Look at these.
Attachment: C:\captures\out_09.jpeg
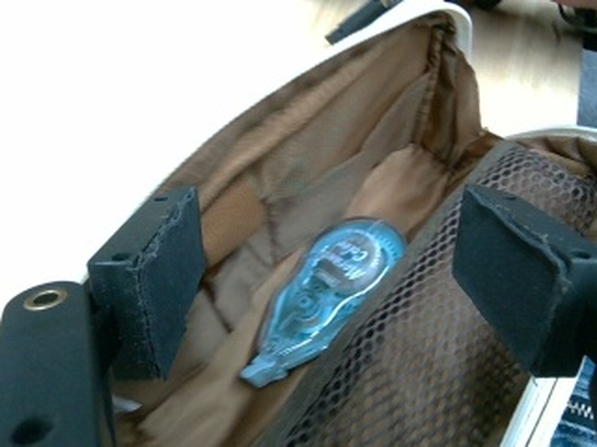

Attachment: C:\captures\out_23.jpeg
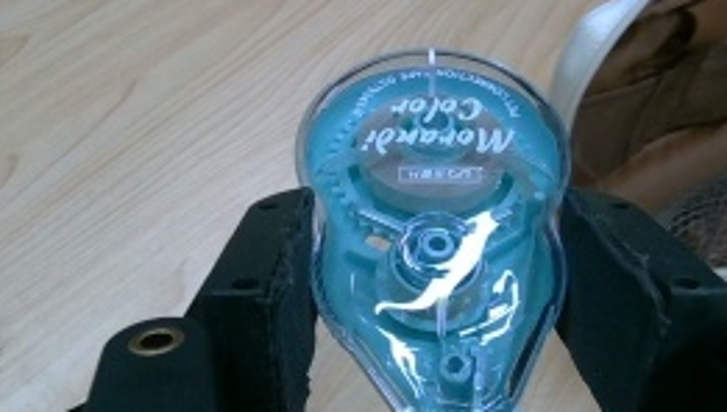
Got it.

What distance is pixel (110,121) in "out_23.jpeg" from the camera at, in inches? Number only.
11.6
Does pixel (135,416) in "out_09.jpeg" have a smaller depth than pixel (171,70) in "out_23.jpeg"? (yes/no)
yes
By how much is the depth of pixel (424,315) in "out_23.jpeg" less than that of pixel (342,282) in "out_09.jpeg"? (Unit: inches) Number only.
3.7
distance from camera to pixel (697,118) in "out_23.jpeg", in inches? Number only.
11.6
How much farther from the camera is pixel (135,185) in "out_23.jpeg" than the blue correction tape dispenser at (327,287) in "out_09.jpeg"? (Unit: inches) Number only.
3.5
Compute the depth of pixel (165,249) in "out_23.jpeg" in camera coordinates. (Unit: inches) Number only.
10.1
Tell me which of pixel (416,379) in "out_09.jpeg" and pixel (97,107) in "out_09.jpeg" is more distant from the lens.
pixel (97,107) in "out_09.jpeg"
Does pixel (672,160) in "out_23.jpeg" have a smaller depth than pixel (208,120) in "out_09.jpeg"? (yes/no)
no
